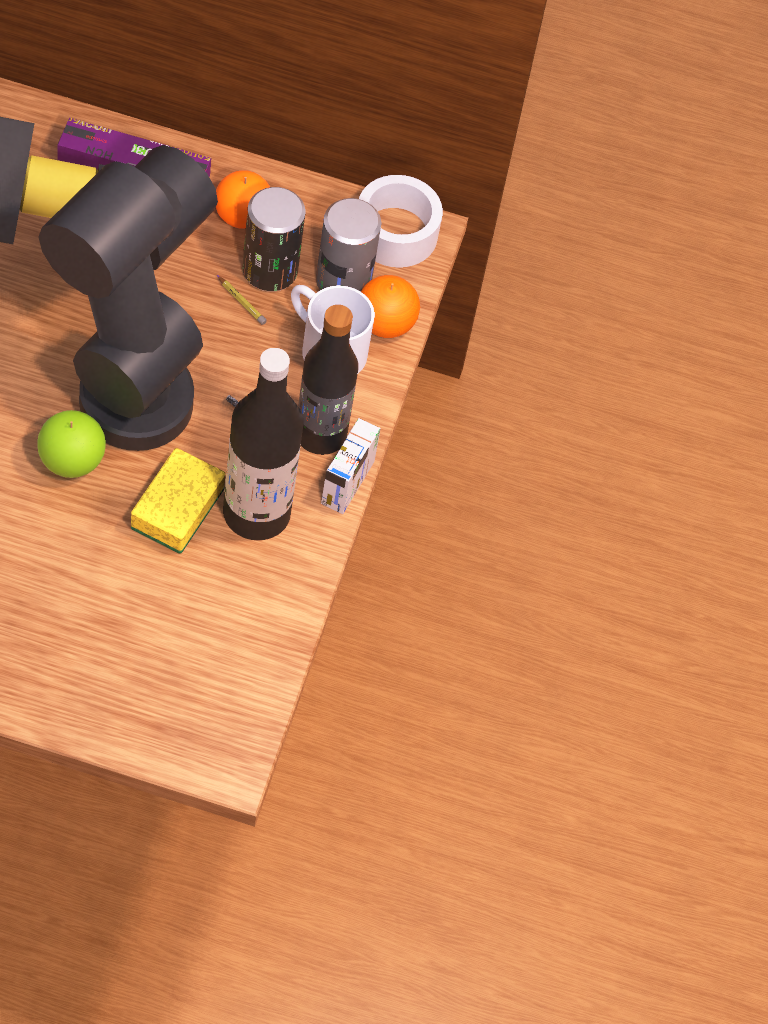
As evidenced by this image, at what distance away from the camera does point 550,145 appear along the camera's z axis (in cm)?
418.6

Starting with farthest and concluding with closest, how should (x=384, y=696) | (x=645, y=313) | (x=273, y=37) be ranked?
(x=645, y=313) → (x=384, y=696) → (x=273, y=37)

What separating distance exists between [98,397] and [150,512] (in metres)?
0.145

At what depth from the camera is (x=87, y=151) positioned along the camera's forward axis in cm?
314.7

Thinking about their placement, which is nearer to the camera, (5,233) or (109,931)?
(5,233)

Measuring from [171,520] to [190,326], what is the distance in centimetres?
21.4

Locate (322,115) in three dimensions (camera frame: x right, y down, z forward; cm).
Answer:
(-8.2, -52.8, 353.0)

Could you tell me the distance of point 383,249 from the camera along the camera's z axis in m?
3.125

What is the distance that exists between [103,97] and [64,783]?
3.068 feet

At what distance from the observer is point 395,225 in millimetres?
3182

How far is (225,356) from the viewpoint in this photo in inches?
120.48

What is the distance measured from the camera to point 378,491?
3825 mm

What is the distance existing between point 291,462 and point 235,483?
75mm

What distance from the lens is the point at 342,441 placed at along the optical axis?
3002 mm

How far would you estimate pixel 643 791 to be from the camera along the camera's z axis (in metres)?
3.622

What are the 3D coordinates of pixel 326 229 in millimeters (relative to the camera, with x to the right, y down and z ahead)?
(-65, -322, 3021)

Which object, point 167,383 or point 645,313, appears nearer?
point 167,383
